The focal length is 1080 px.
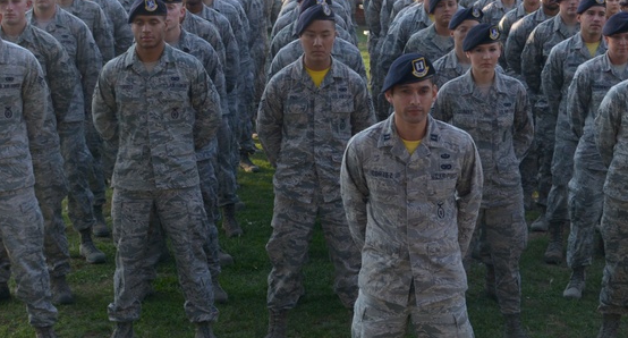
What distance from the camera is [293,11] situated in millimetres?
10700

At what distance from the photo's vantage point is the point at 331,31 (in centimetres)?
706

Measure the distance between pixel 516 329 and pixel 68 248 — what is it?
385 centimetres

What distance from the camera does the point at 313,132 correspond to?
7.11 m

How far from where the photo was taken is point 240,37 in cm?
1182

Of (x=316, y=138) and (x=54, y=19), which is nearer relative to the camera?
(x=316, y=138)

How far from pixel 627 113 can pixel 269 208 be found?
491cm

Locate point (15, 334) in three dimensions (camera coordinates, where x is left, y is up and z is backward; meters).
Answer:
(2.09, -1.16, -7.74)

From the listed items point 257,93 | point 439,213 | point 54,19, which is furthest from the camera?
point 257,93

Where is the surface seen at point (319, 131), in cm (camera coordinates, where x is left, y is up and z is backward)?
(-4, 25, -710)

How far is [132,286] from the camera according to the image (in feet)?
23.7

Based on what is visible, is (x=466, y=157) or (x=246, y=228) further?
(x=246, y=228)

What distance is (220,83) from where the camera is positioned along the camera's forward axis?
8429mm

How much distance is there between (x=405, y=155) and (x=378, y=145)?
0.49 ft

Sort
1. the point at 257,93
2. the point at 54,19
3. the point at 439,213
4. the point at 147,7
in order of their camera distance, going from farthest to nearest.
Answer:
the point at 257,93, the point at 54,19, the point at 147,7, the point at 439,213

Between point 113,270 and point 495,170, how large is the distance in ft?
11.8

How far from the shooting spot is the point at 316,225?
10.5 metres

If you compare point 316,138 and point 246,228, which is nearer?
point 316,138

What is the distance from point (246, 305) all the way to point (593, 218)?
2759 millimetres

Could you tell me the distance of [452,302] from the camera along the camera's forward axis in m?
5.11

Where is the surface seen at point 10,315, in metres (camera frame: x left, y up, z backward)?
(2.23, -1.09, -8.12)

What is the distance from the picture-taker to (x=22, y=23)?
8.39 meters

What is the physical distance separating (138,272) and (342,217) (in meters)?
1.39
